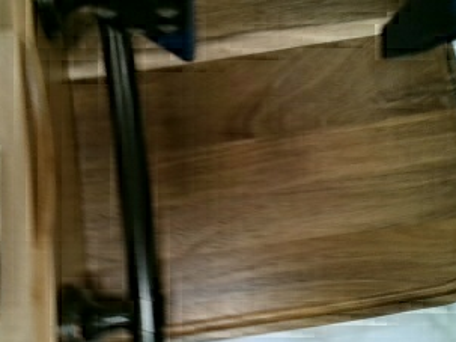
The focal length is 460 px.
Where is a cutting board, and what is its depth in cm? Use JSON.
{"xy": [324, 214], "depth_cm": 36.5}
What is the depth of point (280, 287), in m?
0.354
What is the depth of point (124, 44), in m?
0.317
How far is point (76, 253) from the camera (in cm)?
32.6
